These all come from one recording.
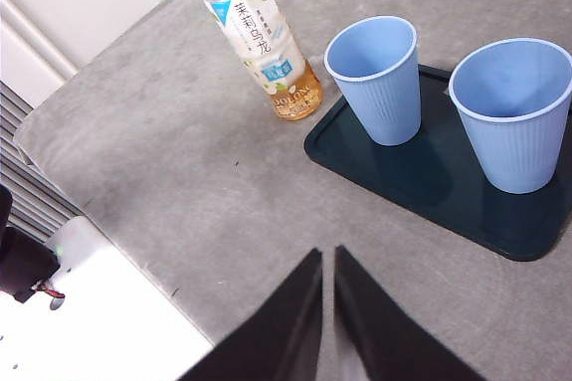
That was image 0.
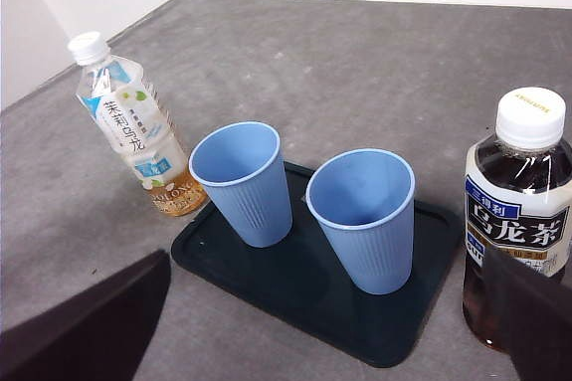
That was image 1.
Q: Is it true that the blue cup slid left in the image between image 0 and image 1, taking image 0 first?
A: yes
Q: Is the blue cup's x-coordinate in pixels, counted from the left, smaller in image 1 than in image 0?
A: yes
